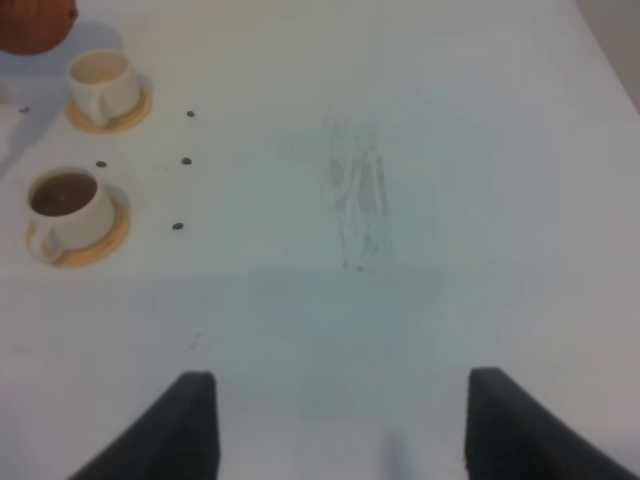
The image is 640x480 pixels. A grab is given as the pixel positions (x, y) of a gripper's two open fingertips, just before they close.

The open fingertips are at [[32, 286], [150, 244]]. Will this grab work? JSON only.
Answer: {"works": false, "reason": "misses"}

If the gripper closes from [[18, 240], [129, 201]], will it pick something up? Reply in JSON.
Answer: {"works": true}

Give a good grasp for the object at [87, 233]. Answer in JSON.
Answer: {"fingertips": [[20, 240], [126, 199]]}

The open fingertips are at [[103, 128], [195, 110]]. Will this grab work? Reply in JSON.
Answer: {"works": false, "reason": "slips"}

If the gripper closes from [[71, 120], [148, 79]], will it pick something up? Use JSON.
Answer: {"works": true}

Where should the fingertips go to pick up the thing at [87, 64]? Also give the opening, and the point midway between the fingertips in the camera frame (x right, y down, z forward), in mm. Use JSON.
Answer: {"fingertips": [[63, 105], [151, 84]], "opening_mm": 77, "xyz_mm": [-185, -132, 538]}

